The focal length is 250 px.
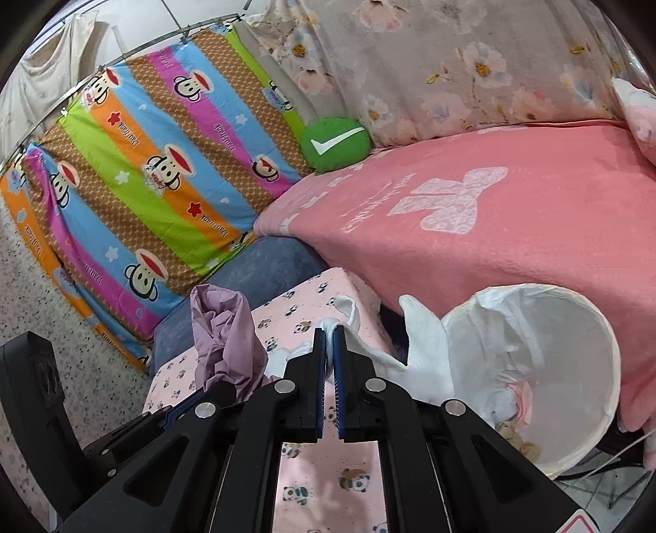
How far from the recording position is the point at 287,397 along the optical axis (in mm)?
74

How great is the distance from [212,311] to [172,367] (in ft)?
1.925

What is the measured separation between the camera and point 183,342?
2.281 feet

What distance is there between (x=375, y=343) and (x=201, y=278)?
94.2 centimetres

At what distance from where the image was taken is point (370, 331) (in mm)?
369

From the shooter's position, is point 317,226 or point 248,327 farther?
point 317,226

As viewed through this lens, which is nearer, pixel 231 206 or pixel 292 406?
pixel 292 406

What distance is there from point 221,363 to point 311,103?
1345 mm

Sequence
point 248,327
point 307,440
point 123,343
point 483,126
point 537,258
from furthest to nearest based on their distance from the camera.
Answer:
point 123,343 → point 483,126 → point 537,258 → point 248,327 → point 307,440

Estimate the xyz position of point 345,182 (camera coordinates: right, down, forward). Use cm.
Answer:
(6.0, -34.8, 89.9)

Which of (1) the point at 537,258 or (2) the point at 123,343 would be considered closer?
(1) the point at 537,258

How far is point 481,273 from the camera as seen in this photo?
323 mm

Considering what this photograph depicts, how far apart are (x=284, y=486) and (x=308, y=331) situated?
0.268m

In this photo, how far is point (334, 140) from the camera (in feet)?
3.697

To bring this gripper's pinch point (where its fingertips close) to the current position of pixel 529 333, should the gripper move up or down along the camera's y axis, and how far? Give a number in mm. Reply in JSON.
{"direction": "down", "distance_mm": 45}

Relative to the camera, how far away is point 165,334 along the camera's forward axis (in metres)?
0.802

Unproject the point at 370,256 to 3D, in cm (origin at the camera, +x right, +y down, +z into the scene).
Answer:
(8.8, -4.2, 53.8)

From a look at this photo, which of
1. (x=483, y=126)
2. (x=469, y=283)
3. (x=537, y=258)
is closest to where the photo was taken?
(x=537, y=258)

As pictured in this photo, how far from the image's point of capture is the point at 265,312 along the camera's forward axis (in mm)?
563

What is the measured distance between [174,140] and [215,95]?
0.301 meters

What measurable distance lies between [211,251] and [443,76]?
1.169m

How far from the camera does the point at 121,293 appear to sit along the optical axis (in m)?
0.794

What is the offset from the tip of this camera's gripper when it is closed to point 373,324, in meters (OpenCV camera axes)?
(0.068, 0.039, 0.265)

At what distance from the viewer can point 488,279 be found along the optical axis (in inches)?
12.47

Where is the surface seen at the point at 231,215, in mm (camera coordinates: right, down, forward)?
(-440, -272, 1060)

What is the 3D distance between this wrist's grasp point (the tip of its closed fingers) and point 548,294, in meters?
0.292

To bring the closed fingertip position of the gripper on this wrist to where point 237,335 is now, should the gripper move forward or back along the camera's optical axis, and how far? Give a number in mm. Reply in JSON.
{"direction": "forward", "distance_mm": 35}
